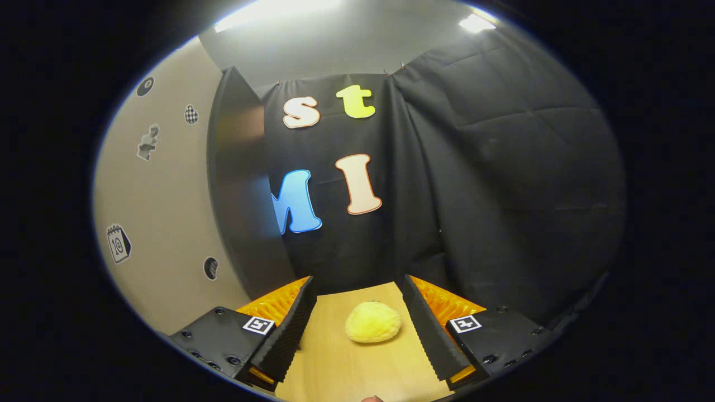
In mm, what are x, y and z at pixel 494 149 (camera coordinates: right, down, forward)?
(503, -233, 497)

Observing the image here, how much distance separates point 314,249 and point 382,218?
1.249ft

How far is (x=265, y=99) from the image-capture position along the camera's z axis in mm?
772

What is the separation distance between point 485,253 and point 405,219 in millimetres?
432

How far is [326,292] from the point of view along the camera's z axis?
852 mm

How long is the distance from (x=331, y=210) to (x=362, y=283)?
47.6 centimetres

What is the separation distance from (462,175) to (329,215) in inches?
24.79

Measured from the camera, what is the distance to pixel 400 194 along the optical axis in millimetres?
867

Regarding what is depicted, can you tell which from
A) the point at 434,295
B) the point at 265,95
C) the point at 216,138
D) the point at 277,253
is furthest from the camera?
the point at 265,95

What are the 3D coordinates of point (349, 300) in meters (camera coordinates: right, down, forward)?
(-0.039, 0.445, 0.643)

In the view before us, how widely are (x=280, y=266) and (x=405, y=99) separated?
111.0cm

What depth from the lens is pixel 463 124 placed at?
580 mm

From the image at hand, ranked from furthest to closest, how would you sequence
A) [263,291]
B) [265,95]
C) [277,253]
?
[265,95] → [277,253] → [263,291]

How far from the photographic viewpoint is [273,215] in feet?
1.892

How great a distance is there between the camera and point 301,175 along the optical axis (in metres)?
0.807

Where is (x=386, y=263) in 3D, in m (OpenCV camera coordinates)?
(0.145, 0.347, 0.898)

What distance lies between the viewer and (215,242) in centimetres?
23.6

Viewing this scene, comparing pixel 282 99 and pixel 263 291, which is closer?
pixel 263 291

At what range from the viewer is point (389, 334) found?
1.237 ft

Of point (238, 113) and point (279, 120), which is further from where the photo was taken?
point (279, 120)

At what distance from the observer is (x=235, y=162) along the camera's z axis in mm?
336

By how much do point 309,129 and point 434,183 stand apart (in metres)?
0.696

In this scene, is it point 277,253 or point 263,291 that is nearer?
point 263,291
